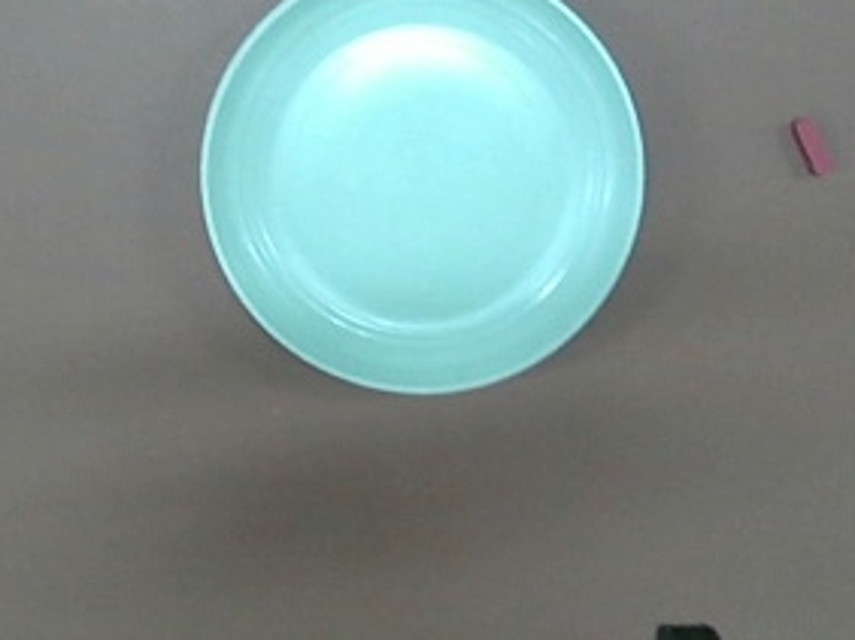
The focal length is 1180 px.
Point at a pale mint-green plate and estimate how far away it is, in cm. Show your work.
Pixel: (419, 150)
Edges: (267, 17), (578, 328)
Span in pixels = √((578 − 267)² + (328 − 17)²) = 440 px
Physical span ≈ 19.7 cm
Distance = focal length × physical span ÷ span in pixels = 1180 × 19.7 ÷ 440 = 52.8 cm
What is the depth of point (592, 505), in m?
0.569
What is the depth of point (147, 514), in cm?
56.7
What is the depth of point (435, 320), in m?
0.550
